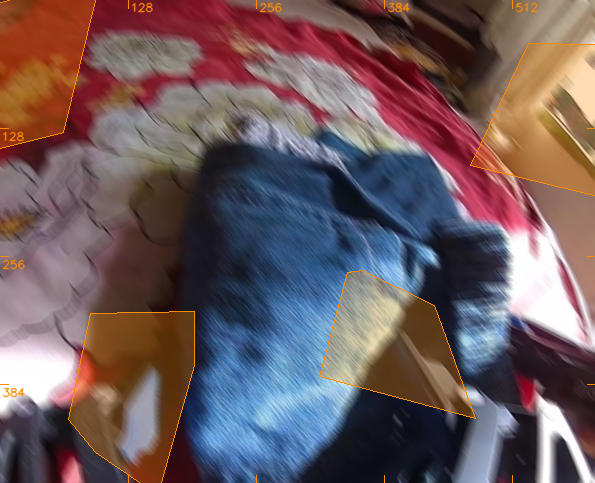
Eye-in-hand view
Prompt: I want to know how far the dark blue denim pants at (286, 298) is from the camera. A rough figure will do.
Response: 0.08 m.

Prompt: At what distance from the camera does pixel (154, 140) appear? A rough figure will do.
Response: 0.16 m.

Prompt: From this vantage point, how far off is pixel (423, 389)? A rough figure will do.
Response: 0.08 m.

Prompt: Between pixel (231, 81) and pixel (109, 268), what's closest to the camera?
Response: Pixel (109, 268).

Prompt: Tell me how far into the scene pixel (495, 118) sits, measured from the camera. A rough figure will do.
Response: 1.22 m.

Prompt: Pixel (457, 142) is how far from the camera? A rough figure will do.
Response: 0.36 m.

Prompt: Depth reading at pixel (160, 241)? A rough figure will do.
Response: 0.12 m.

